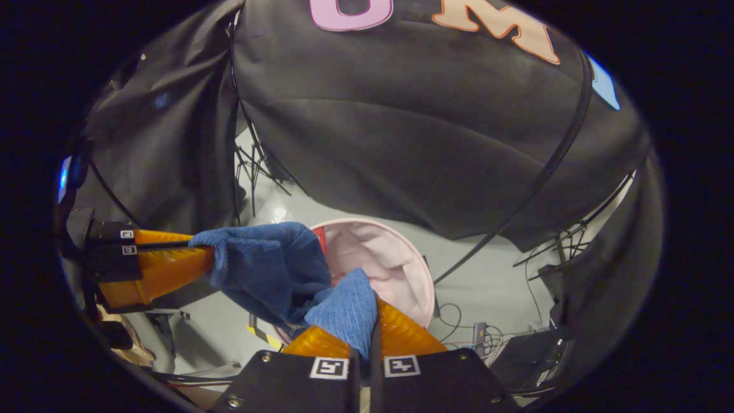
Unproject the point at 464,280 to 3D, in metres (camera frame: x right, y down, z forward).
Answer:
(0.509, 0.427, 0.894)

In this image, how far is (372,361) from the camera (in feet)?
0.200

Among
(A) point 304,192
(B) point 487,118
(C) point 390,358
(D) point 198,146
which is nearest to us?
(C) point 390,358

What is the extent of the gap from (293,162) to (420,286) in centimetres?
72.7

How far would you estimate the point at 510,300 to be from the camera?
81.6 centimetres

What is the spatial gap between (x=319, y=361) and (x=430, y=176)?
676 millimetres

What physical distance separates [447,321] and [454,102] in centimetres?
101.9

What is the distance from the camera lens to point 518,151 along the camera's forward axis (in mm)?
444

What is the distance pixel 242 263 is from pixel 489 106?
1.957ft

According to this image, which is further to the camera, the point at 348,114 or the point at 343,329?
the point at 348,114

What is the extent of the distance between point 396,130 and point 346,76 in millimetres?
240

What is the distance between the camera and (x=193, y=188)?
1.800 ft

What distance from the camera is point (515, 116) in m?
0.374

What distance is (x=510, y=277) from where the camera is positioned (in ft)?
2.924

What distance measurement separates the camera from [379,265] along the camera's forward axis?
609mm

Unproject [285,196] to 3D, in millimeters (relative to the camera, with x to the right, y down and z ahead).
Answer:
(-431, -66, 1011)

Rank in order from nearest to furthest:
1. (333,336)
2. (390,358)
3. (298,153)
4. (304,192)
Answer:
(390,358)
(333,336)
(298,153)
(304,192)

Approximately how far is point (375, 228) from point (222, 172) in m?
0.668

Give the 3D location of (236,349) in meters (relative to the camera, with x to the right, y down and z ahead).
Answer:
(-0.659, 0.801, 0.598)

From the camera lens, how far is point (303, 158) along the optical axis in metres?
0.772

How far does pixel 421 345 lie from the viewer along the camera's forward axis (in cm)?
7.3

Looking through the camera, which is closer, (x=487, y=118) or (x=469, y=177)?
(x=487, y=118)

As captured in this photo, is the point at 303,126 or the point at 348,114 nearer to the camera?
the point at 348,114
